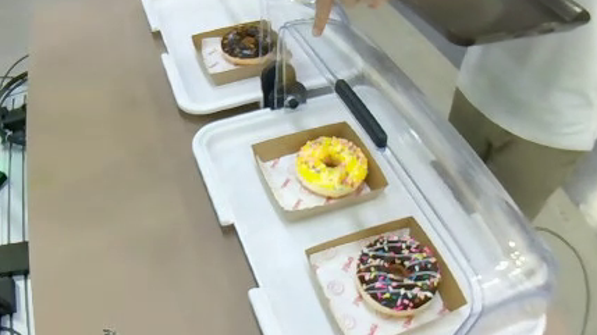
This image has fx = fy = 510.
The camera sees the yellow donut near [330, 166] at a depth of 65.5 cm.
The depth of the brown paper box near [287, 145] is 68.6 cm.
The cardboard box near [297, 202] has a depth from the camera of 63.3 cm.
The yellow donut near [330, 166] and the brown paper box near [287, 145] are 7.0 cm apart.
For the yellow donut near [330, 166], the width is 9.0 cm.
